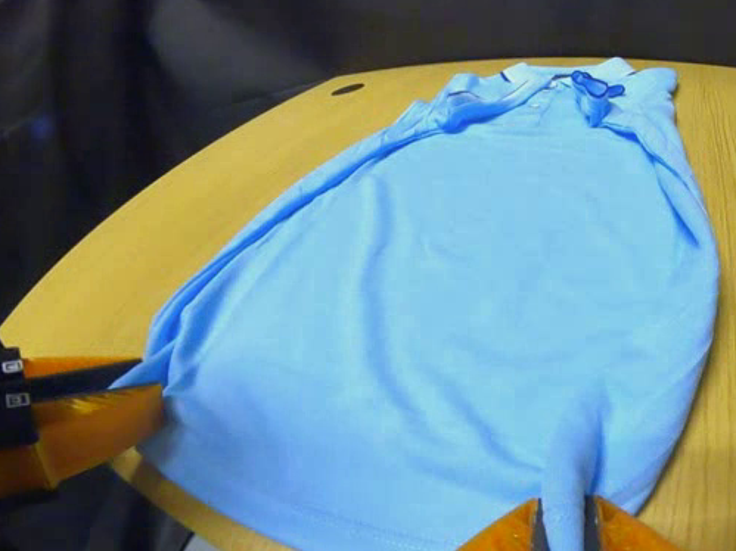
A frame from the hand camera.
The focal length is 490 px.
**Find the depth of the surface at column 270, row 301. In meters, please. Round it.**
That's 0.28 meters.

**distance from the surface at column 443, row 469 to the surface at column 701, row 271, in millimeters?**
Estimated: 155 millimeters.

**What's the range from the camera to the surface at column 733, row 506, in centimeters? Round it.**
The camera is 10 centimeters from the surface at column 733, row 506.

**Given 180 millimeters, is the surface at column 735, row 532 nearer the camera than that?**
Yep.

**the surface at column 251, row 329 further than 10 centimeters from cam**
Yep.

